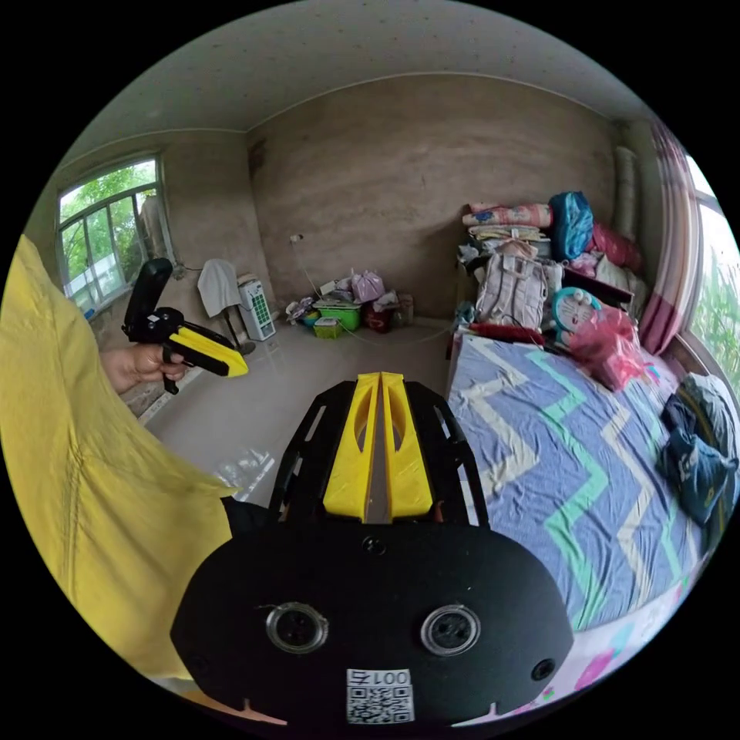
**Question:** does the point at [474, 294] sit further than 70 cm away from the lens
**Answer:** yes

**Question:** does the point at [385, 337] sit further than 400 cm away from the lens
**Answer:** no

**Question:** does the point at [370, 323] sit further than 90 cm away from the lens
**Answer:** yes

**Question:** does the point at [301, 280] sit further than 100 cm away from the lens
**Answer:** yes

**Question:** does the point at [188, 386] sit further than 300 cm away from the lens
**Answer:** no

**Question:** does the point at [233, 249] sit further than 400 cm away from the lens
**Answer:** no

